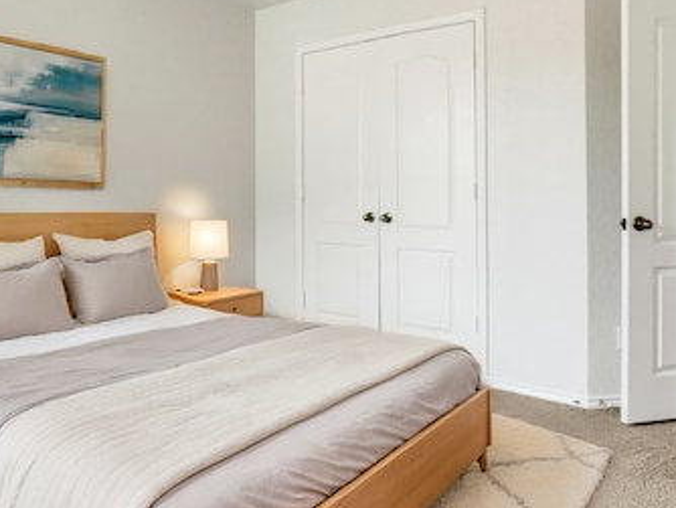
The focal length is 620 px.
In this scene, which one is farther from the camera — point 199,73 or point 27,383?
point 199,73

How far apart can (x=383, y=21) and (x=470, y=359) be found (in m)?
2.56

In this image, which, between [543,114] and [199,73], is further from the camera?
[199,73]

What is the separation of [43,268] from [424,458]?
78.3 inches

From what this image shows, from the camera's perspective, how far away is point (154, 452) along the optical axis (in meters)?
1.44

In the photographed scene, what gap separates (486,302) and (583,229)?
0.72 metres

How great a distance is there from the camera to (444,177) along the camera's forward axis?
398 cm

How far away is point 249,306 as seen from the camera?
4.20 meters

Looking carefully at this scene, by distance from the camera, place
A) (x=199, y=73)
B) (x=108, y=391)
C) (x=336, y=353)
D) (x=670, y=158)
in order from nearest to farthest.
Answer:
(x=108, y=391), (x=336, y=353), (x=670, y=158), (x=199, y=73)

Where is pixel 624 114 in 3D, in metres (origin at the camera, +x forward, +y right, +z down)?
(3.20, 1.43, -0.70)

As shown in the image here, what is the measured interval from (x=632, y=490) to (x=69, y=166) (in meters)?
3.25

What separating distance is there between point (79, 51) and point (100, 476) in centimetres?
295

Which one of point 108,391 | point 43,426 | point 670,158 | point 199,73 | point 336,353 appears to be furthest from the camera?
point 199,73

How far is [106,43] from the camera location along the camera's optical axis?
3721mm

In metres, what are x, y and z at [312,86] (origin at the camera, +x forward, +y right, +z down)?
(4.53, -0.19, -1.22)

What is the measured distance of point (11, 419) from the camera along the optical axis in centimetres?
167

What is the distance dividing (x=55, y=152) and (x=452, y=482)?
2743 mm

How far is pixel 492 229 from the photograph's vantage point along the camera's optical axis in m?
3.79

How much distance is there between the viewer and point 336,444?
168 centimetres

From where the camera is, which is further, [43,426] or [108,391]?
[108,391]

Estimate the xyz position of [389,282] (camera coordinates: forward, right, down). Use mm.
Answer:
(4254, 344, 199)

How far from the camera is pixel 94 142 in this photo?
143 inches

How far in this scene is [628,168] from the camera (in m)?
3.18
